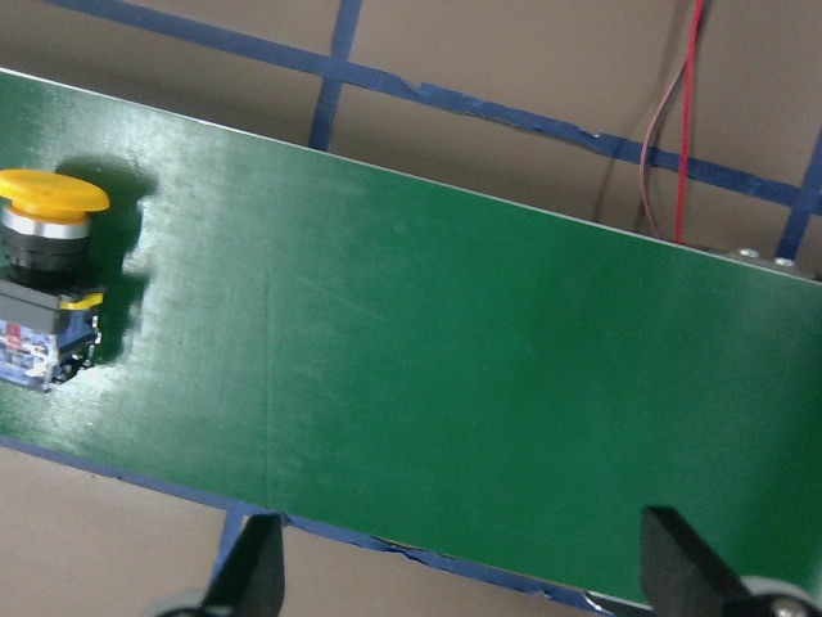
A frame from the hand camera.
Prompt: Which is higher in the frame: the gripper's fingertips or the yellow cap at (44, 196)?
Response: the yellow cap at (44, 196)

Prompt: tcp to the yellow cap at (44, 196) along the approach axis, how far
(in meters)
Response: 0.065

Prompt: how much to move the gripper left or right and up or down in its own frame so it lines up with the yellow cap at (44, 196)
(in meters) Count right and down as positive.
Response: -0.146, -0.092

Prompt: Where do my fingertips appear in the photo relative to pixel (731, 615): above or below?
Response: above

